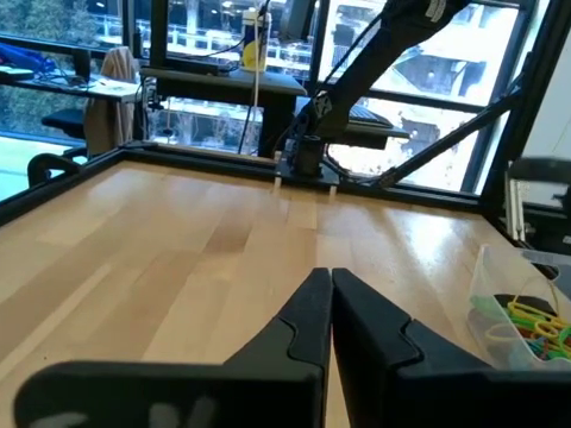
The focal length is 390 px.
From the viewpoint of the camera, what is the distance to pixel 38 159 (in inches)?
22.57

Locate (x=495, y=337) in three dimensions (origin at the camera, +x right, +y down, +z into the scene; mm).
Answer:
(189, 111, 344)

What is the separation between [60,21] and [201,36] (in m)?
0.99

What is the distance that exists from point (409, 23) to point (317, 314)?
20.74 inches

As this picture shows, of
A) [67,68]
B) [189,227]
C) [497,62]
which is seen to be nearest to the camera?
[189,227]

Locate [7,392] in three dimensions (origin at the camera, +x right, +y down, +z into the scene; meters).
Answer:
(-0.187, 0.120, 0.254)

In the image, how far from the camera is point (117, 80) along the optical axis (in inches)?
72.17

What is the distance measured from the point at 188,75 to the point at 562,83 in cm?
80.4

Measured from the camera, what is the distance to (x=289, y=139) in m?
0.76

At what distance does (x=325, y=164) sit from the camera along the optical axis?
31.06 inches

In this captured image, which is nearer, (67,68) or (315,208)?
(315,208)

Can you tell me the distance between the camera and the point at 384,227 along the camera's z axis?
0.62 m

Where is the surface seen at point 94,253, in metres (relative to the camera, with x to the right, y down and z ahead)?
(-0.213, 0.044, 0.427)

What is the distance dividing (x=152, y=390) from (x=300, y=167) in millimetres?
717

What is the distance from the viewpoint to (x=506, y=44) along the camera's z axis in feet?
7.95

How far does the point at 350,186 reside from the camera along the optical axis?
2.474 ft

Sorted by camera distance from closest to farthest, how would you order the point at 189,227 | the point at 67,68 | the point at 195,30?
the point at 189,227, the point at 67,68, the point at 195,30

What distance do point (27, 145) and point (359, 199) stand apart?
9.386 ft

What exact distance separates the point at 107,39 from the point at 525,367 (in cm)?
317.2

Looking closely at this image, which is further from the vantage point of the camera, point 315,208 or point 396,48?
point 315,208

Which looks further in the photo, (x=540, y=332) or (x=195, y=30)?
(x=195, y=30)

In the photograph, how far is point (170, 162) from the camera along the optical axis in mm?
759

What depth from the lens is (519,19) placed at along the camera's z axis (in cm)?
236.1
